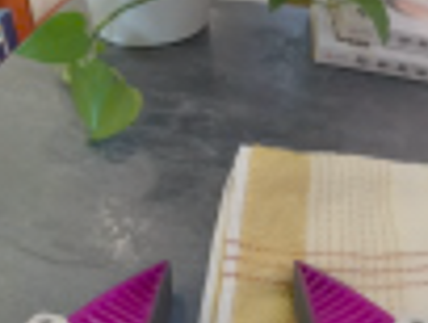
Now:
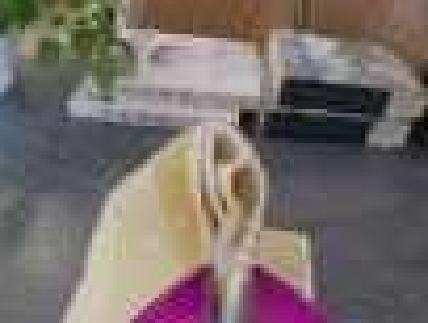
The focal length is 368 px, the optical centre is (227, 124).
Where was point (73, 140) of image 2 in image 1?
[334, 89]
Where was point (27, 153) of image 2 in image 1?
[283, 103]
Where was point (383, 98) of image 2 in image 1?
out of view
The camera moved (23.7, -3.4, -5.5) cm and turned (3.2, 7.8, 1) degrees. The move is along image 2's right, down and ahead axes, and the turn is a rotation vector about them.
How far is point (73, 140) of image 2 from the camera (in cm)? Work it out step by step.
Match in image 1: (334, 89)
Lens distortion: too large to triangulate
Depth: about 41.0 cm
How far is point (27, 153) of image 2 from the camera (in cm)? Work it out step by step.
Match in image 1: (283, 103)
Lens distortion: too large to triangulate
Depth: about 38.2 cm
